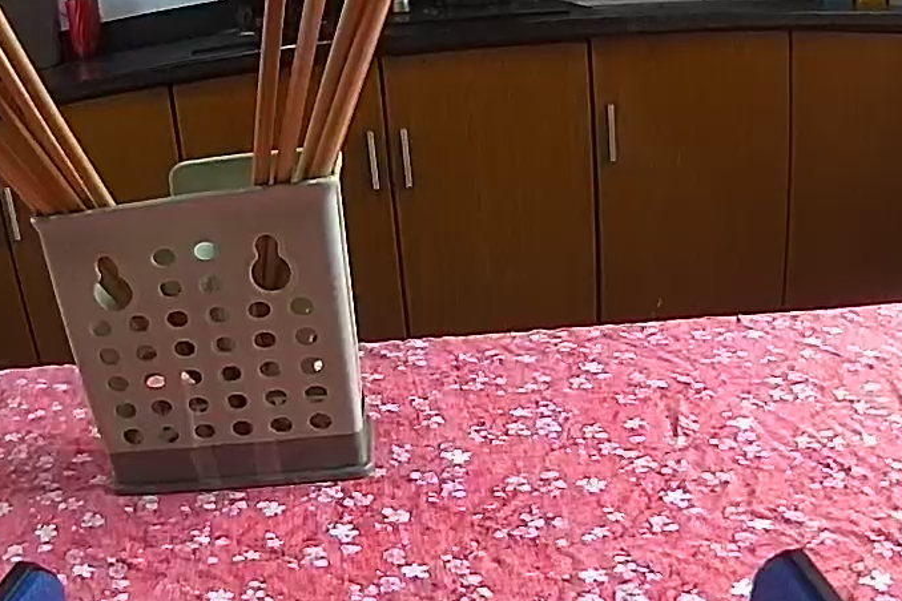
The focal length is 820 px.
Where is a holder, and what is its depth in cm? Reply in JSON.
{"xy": [209, 302], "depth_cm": 34.5}
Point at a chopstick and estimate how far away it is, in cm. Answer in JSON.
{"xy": [268, 44], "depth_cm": 28.4}
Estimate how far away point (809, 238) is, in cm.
157.6
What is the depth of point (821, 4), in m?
1.557
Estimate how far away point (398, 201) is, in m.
1.510
